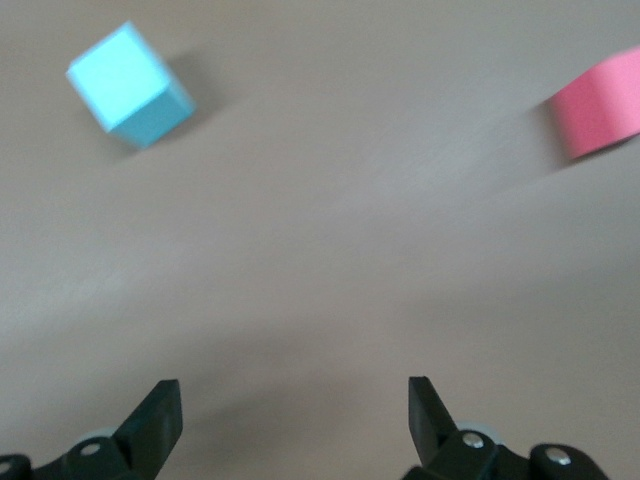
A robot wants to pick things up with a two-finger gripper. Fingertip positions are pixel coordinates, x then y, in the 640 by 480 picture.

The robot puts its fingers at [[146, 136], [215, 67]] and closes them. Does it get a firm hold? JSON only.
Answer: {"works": false, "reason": "finger_hits_object"}

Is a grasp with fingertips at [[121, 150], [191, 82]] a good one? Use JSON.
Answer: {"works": true}

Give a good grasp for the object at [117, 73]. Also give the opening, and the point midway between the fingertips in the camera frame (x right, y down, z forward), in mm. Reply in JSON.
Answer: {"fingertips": [[98, 120], [177, 62]], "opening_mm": 84, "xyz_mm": [-159, -129, 330]}

